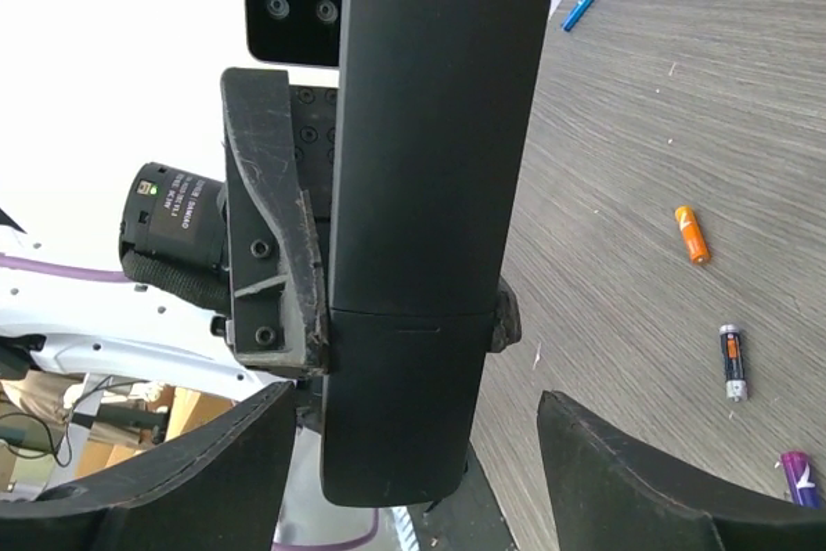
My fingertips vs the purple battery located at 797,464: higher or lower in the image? The fingertips are higher in the image.
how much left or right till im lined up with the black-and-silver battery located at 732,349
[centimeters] Roughly 16.9 cm to the right for the black-and-silver battery located at 732,349.
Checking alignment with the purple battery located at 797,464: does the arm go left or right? My answer: right.
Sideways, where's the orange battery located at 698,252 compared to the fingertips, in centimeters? Just about 16.9 cm to the right.
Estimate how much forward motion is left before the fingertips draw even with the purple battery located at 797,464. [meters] I'd say 0.030 m.
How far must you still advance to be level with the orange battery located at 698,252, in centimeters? 16.8 cm.
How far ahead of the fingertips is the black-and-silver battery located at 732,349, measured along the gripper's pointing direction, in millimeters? About 98 mm.
